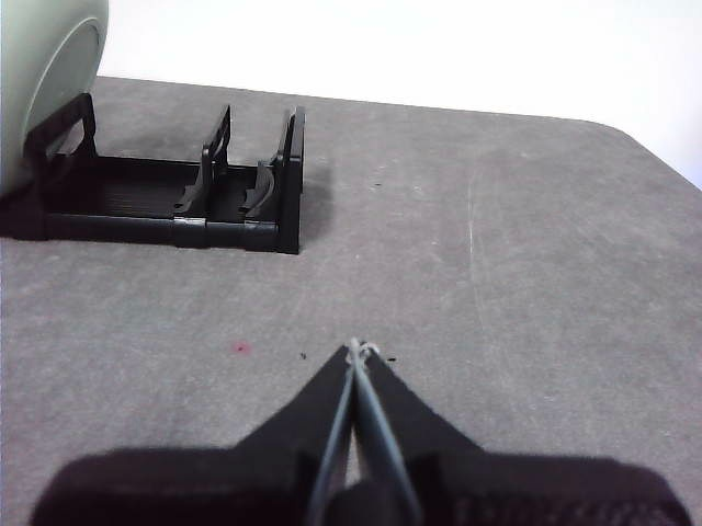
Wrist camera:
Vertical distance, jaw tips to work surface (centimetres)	11
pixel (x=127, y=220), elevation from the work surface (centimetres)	2
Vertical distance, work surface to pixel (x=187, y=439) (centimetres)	0
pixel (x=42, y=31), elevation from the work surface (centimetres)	14
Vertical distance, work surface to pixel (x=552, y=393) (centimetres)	0
